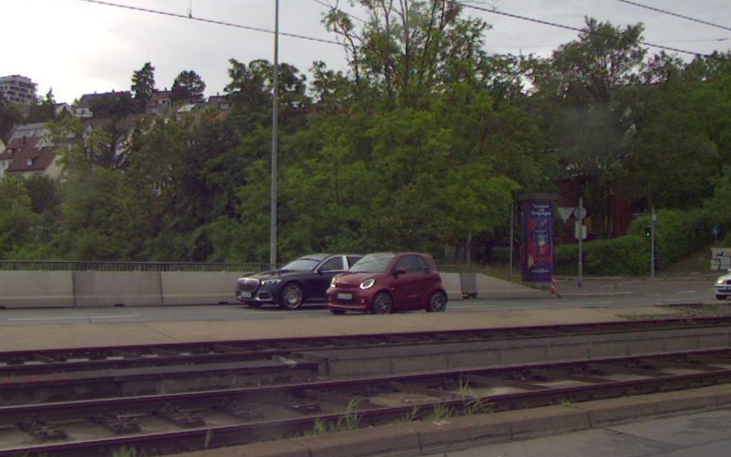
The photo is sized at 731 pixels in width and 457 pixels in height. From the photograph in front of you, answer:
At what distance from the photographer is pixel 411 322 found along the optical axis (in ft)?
54.8

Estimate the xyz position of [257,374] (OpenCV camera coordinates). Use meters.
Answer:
(-1.27, 1.65, 9.60)

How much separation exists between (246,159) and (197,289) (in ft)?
67.3

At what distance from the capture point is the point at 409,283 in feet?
66.8

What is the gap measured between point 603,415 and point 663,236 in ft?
183

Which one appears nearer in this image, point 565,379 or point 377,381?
point 377,381

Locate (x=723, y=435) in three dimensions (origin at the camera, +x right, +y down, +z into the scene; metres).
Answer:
(2.79, 1.60, 7.25)

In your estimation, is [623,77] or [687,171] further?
[687,171]

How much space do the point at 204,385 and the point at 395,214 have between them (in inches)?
911

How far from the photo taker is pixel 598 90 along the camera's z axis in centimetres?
6784

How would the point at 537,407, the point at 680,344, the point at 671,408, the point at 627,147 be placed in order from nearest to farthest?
the point at 537,407 < the point at 671,408 < the point at 680,344 < the point at 627,147

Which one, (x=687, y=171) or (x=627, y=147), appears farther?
(x=687, y=171)

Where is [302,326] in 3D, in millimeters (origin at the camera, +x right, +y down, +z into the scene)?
(-1164, 1707, 15021)

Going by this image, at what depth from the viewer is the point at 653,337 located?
14.7 metres

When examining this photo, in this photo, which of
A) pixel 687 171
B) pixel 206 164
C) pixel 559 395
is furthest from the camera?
pixel 687 171

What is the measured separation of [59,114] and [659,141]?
1738 inches

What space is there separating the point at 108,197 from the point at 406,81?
896 inches

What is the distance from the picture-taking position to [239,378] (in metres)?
9.36

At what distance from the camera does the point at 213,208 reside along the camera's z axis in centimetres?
4301

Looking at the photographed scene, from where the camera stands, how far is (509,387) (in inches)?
342

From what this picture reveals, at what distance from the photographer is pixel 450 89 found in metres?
40.1

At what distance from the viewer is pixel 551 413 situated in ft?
23.7

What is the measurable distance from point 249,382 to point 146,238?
1535 inches
